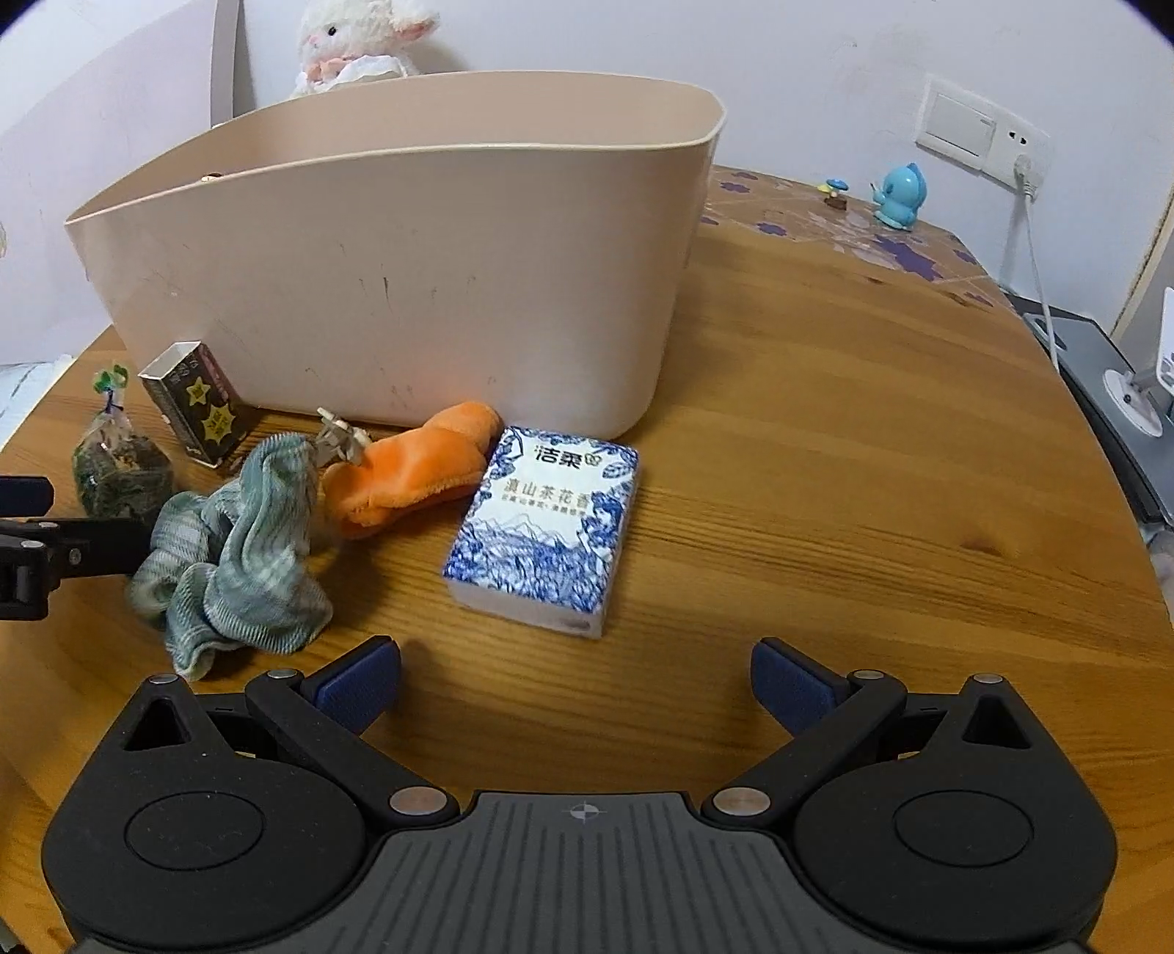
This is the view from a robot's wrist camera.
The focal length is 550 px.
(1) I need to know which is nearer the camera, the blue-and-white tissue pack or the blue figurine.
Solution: The blue-and-white tissue pack.
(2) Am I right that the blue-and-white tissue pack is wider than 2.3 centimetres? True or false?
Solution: True.
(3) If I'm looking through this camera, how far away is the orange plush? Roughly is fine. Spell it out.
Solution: Sixteen centimetres.
